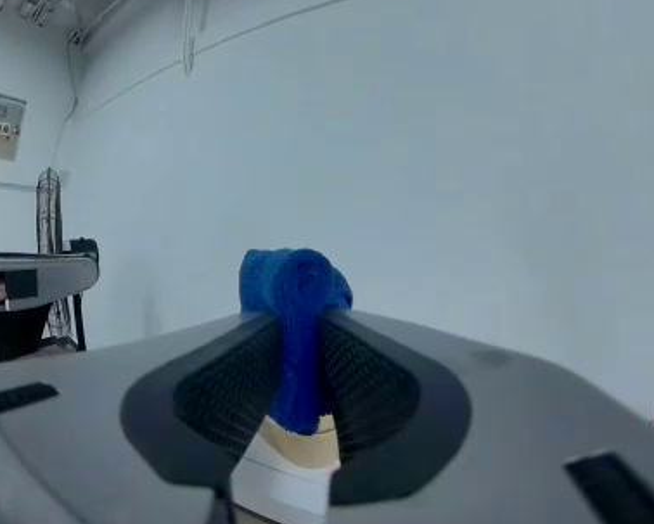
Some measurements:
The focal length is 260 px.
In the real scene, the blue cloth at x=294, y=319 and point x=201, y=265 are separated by 1188 mm, point to point.
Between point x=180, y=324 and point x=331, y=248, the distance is 907 mm.
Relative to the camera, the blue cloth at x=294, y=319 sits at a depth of 111 mm.
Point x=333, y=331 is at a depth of 107 mm.
